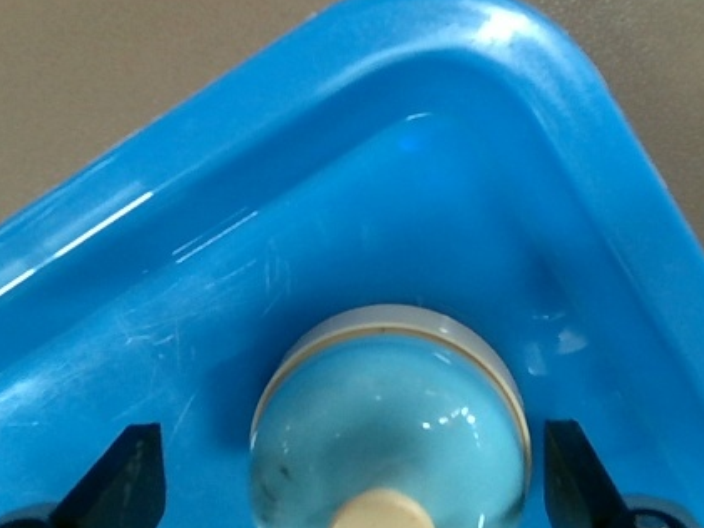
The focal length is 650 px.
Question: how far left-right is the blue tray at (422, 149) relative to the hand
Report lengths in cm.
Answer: right 1.7 centimeters

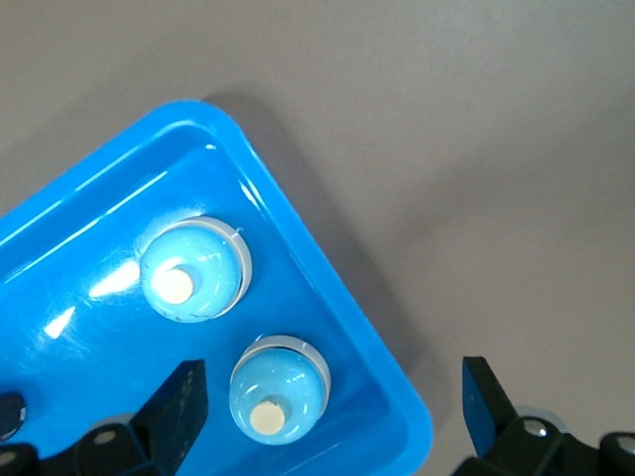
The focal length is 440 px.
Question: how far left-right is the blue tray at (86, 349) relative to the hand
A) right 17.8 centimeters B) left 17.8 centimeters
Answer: B

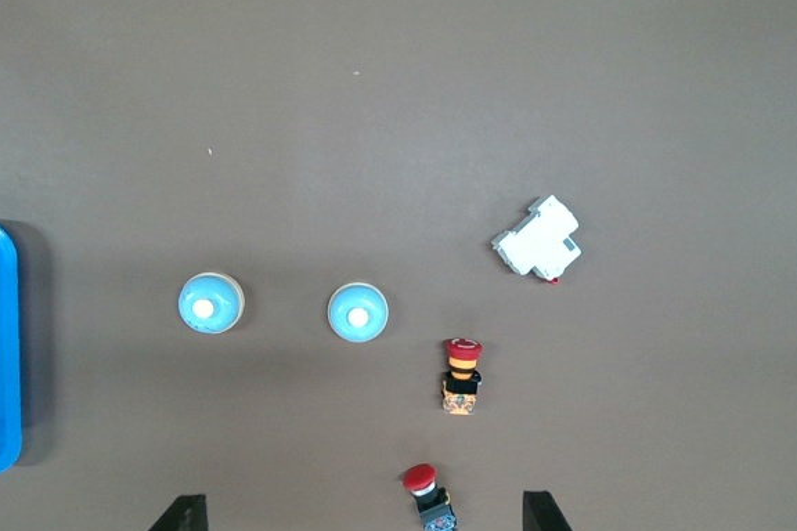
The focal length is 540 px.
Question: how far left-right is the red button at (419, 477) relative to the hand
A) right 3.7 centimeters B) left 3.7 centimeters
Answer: A

